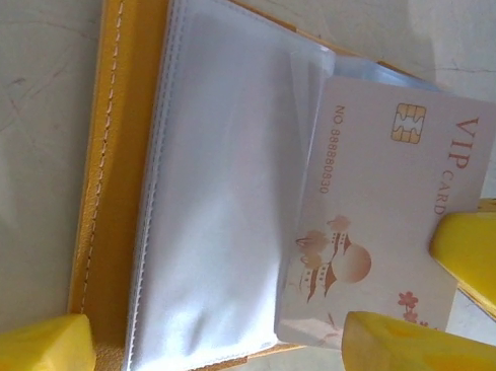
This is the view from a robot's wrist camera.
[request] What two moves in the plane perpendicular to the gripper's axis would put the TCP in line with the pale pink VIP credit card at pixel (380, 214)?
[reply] Right: 0.051 m and up: 0.010 m
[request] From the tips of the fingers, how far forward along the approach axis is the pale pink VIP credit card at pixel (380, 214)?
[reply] ~0.038 m
